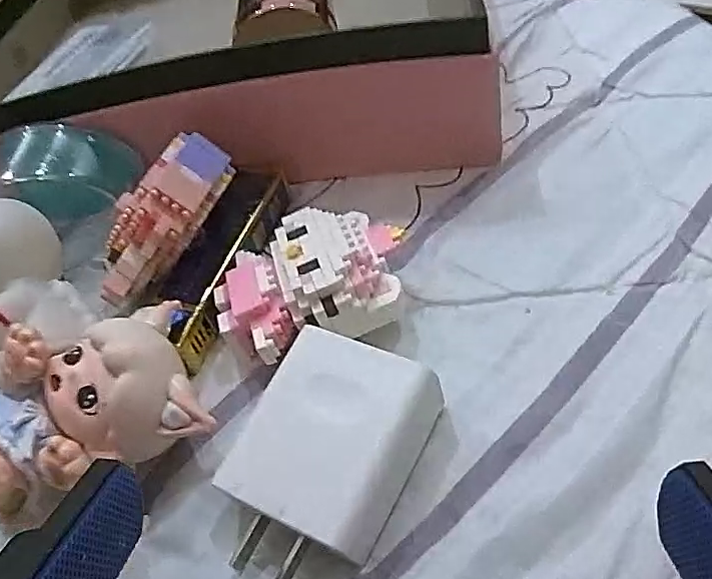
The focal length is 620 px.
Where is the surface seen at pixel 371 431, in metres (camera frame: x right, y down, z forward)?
(0.003, 0.033, 0.141)

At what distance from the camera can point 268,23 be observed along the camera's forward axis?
0.233 m

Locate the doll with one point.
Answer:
[87, 397]

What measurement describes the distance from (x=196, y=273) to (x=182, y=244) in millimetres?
11

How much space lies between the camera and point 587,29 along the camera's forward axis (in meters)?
0.268

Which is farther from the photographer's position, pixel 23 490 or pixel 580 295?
pixel 580 295

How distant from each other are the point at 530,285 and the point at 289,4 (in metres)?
0.148

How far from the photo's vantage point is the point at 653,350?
0.157m

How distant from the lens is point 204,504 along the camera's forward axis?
0.510ft

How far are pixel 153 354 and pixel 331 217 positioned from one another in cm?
6.5

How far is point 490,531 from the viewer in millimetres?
136

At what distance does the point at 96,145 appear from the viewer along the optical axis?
21.3 cm

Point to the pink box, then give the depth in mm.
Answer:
(367, 106), 207 mm

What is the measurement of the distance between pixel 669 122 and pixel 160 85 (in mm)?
194

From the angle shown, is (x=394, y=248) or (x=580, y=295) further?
(x=394, y=248)

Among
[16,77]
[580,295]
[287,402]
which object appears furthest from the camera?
[16,77]

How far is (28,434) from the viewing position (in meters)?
0.144

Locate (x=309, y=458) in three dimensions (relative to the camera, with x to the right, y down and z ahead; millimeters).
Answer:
(-11, 39, 140)

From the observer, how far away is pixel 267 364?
17.0cm
